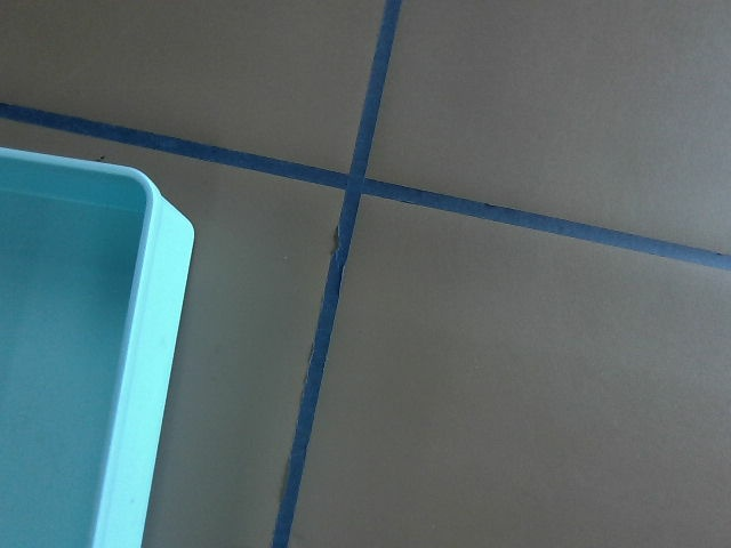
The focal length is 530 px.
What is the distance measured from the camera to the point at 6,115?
0.33m

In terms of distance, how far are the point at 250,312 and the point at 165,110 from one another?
0.457ft

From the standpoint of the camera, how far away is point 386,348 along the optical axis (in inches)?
13.32

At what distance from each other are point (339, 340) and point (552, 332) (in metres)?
0.14

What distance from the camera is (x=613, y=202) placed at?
1.141ft

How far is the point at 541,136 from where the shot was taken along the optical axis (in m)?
0.35

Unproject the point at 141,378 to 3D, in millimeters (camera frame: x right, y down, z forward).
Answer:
(-109, 51, 256)

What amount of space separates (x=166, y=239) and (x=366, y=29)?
190 mm

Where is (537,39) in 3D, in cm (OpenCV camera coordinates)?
(11.2, -15.4, 34.8)

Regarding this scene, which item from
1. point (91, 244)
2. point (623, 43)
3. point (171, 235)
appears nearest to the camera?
point (171, 235)

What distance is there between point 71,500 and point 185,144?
0.23 m

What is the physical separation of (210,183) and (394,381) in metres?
0.17

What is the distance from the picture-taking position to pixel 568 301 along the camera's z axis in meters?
0.34

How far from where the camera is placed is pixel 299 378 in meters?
0.34

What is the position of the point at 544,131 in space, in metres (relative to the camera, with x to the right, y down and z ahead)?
(0.116, -0.092, 0.347)

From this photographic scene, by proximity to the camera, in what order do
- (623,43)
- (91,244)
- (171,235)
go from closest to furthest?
(171,235), (91,244), (623,43)

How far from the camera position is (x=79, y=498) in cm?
32.2

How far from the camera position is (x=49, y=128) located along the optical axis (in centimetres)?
33.1

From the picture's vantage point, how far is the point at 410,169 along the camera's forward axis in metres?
0.34

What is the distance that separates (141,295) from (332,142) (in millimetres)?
161

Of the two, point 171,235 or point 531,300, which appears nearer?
point 171,235

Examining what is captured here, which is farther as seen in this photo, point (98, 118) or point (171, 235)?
point (98, 118)
